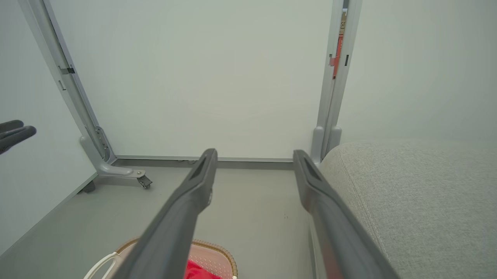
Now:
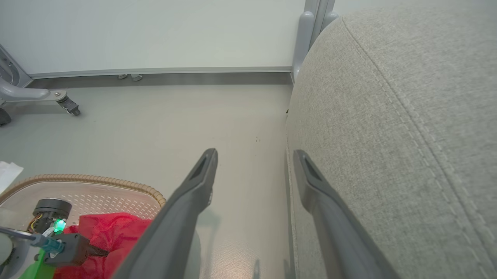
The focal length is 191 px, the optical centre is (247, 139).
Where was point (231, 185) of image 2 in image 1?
[267, 255]
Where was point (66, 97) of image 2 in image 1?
[144, 175]
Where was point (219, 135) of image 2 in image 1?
[255, 212]
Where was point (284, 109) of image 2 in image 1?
hidden
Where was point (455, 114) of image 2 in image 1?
[381, 213]
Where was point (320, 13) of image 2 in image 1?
[327, 127]
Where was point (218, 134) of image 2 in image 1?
[255, 211]
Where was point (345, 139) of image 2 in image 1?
hidden
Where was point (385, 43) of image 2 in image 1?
[357, 173]
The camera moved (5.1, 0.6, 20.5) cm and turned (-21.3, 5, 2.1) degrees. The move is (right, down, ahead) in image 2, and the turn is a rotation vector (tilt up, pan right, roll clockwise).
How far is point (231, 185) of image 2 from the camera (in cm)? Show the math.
Same point in image 1: (267, 255)
Lens distortion: small
With the camera's turn undone = (267, 255) rotated by (21.3, -5, -2.1) degrees = (251, 172)
Shift in x = 251 - 231 = 20 px
Pixels from centre = 251 - 247 = 4 px
Depth = (focal length * move right - pixels from centre * move ahead) / shift = (191 * 5.1 - 4 * 20.5) / 20 = (974.1 - 82) / 20 = 892.1 / 20 = 44.6 cm
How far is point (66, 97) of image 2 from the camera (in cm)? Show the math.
Same point in image 1: (144, 175)
Lens distortion: too large to triangulate
Depth by eye: about 56.8 cm
